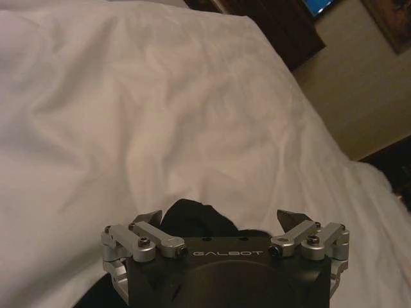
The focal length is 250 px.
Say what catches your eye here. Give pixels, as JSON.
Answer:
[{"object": "bunched black sleeve", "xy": [193, 215]}]

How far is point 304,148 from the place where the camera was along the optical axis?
0.712 m

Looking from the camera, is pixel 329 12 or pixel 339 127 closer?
pixel 329 12

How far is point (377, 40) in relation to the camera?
2.662 m

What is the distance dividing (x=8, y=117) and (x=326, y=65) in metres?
3.301

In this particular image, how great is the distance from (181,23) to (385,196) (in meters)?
1.206

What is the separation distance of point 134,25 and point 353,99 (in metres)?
3.258

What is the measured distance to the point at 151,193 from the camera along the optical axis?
22.5cm

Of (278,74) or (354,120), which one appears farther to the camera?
(354,120)

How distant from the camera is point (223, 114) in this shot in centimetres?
41.9

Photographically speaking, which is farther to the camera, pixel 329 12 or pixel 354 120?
pixel 354 120

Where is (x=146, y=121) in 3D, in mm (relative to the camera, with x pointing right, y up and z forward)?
(-65, 40, 271)

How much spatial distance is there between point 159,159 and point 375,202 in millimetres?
1240

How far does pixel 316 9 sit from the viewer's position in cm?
267.3

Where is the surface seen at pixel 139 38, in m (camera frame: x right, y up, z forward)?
(-0.093, 0.167, 0.350)

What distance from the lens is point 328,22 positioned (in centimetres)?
271.3

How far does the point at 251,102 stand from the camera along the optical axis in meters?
0.577

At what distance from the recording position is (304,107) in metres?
1.058
